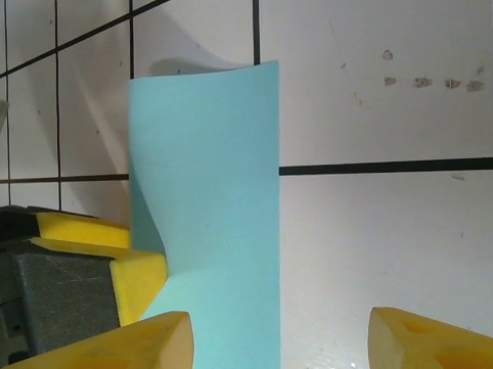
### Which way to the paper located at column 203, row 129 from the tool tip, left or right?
left

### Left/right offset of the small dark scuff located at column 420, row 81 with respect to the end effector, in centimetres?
5 cm to the right

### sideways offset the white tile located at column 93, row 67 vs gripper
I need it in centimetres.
12 cm to the left

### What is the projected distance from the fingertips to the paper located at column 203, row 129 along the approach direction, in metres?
roughly 0.13 m

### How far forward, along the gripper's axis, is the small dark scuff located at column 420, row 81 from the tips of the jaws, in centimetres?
roughly 8 cm

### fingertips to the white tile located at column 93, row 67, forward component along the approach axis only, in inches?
roughly 8 in

